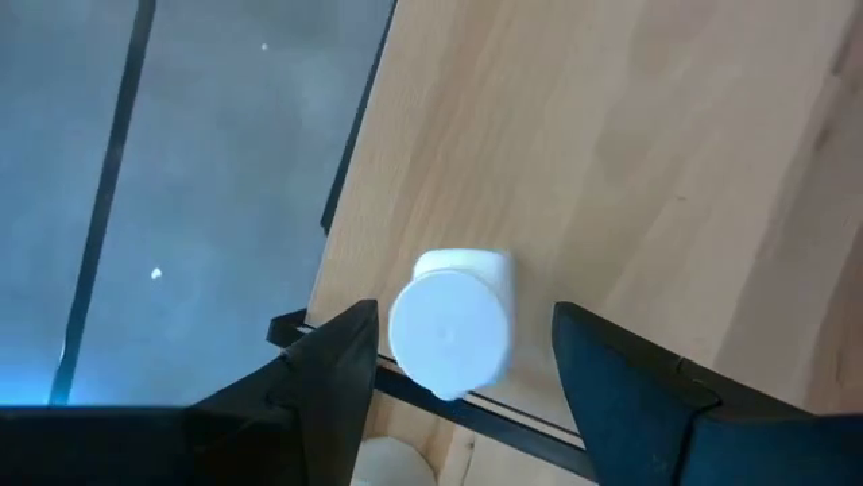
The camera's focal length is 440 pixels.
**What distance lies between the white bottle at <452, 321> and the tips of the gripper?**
I'd put it at 2.5 cm.

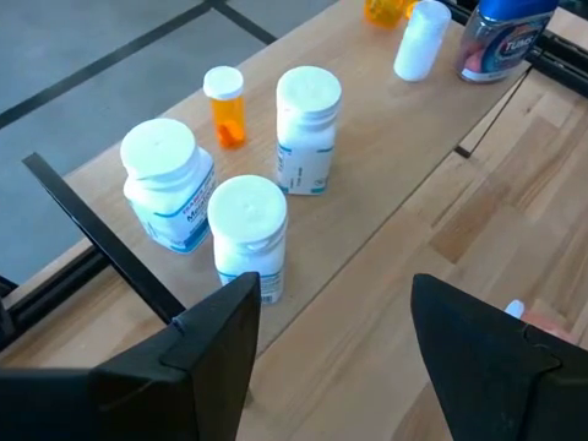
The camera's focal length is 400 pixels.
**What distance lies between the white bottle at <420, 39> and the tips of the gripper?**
I'd put it at 29.3 cm.

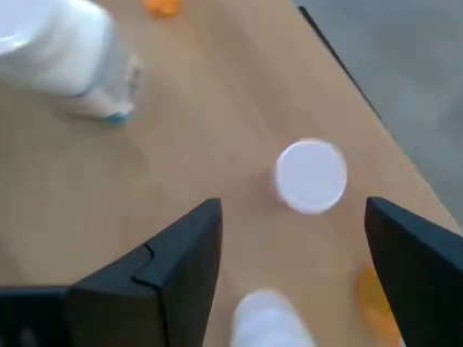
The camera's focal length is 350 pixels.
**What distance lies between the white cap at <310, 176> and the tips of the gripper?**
I'd put it at 2.2 cm.

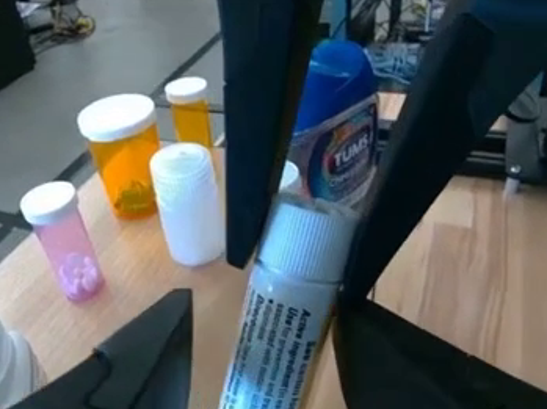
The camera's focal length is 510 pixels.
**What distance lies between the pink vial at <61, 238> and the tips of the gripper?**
I'd put it at 16.7 cm.

